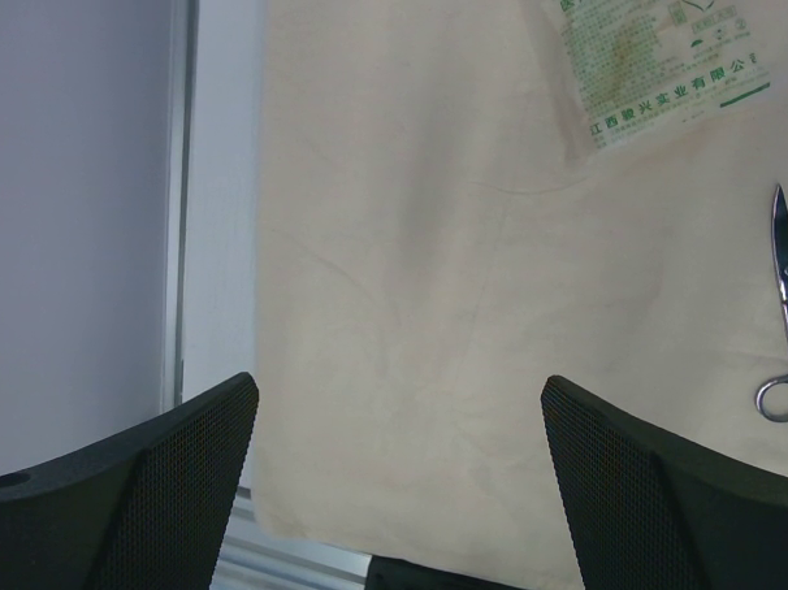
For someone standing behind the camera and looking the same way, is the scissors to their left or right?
right
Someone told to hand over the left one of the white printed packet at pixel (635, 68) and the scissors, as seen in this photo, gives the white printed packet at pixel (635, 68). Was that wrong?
no
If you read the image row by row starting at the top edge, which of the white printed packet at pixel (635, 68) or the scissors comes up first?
the white printed packet
